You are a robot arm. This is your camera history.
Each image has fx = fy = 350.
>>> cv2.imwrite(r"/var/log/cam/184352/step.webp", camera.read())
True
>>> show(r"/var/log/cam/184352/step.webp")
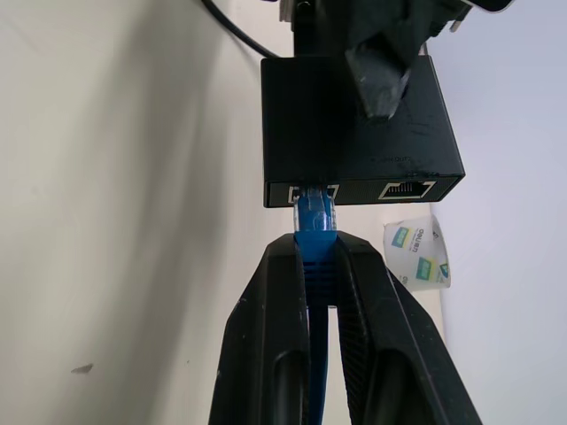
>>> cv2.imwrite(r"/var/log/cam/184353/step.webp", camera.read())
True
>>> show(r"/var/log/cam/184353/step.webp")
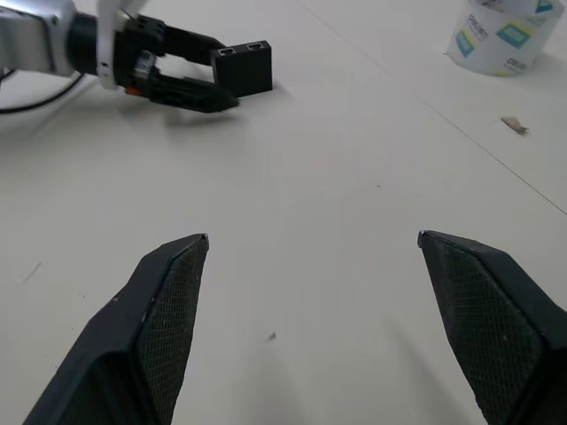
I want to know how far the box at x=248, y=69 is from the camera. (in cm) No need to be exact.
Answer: approximately 30 centimetres
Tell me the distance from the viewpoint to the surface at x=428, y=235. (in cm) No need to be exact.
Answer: approximately 10 centimetres
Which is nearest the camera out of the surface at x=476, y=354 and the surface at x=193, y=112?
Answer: the surface at x=476, y=354
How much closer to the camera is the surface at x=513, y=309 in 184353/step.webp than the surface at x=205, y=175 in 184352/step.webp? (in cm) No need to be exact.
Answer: 12 centimetres
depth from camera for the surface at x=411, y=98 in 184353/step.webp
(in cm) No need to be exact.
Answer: approximately 32 centimetres
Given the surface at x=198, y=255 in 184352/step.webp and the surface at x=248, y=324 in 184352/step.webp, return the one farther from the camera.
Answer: the surface at x=198, y=255 in 184352/step.webp
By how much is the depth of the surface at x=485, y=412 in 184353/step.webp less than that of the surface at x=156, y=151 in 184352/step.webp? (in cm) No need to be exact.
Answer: 8 centimetres
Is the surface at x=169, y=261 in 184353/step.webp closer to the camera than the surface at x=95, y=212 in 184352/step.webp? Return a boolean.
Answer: true
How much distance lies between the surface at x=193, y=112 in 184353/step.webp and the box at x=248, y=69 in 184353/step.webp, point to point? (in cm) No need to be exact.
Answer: approximately 6 centimetres
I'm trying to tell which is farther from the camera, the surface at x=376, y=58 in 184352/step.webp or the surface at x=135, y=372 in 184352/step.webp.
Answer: the surface at x=135, y=372 in 184352/step.webp
